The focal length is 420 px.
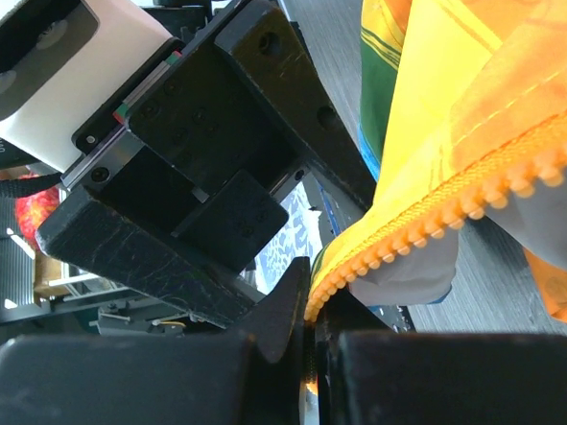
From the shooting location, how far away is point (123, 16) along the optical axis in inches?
5.03

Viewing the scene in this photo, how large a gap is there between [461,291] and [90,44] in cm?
20.4

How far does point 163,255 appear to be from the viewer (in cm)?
14.0

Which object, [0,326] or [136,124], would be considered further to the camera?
[0,326]

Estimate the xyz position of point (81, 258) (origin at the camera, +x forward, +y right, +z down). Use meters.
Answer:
(0.130, -0.061, 0.014)

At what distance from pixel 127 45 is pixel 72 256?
0.07 m

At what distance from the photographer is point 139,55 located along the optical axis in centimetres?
13.5

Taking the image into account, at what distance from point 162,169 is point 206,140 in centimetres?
2.2

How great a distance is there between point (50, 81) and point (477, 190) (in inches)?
4.90

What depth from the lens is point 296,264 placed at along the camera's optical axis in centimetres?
13.3

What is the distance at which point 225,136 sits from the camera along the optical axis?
0.15 m

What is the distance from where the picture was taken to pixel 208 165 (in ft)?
0.51

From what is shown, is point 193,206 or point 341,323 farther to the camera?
point 193,206

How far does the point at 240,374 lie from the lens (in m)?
0.03

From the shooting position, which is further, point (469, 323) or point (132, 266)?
point (469, 323)

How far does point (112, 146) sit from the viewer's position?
0.14 metres

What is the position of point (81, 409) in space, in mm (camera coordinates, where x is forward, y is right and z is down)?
(32, -15, 15)

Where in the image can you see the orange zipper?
(512, 176)
